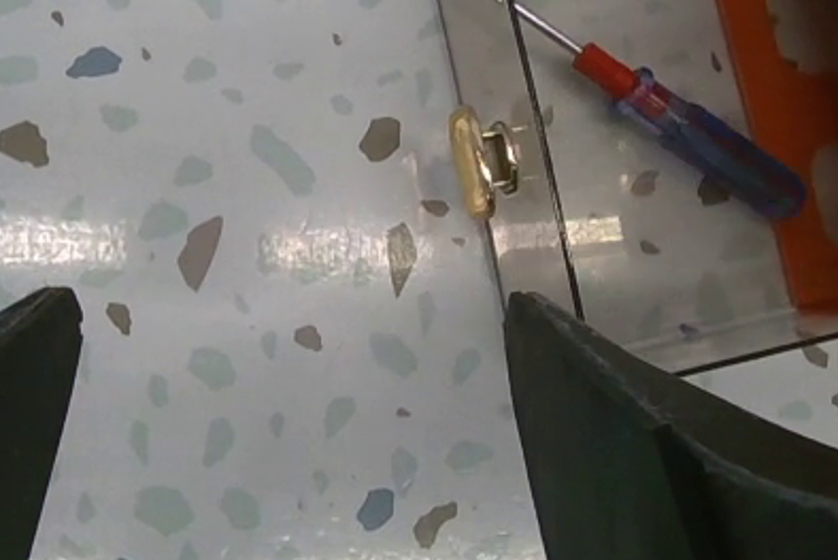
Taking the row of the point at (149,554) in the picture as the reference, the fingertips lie above it.
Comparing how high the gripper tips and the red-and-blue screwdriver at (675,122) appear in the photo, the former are lower.
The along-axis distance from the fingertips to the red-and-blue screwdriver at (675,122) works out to 14.3 centimetres.
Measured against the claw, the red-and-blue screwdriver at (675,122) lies right.
